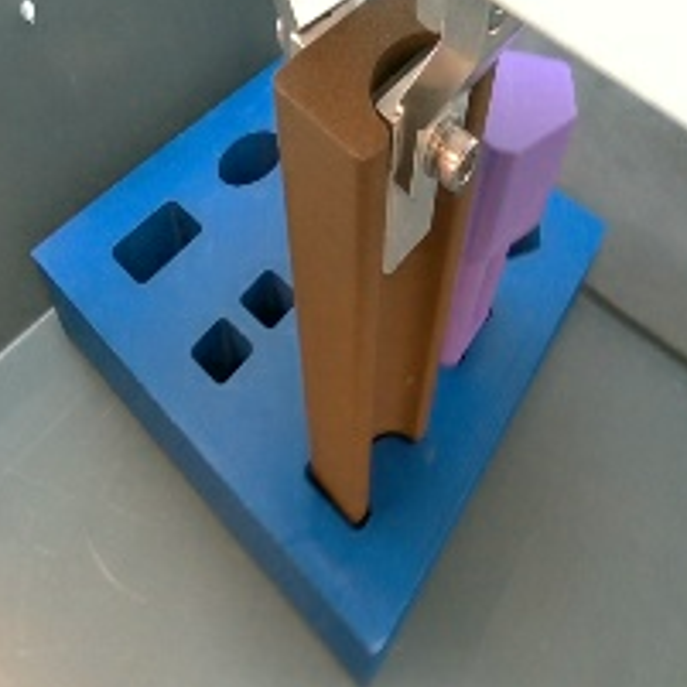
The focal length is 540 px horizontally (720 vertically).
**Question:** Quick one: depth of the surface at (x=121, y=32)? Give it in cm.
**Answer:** 31.1 cm.

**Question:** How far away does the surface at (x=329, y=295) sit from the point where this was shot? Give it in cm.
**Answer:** 13.5 cm.

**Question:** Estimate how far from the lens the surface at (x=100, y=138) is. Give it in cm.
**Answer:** 32.1 cm.

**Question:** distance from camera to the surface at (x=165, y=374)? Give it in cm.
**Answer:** 24.8 cm.

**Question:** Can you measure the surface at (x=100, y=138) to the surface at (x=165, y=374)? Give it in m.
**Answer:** 0.145 m.

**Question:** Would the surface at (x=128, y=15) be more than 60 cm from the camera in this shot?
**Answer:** No.

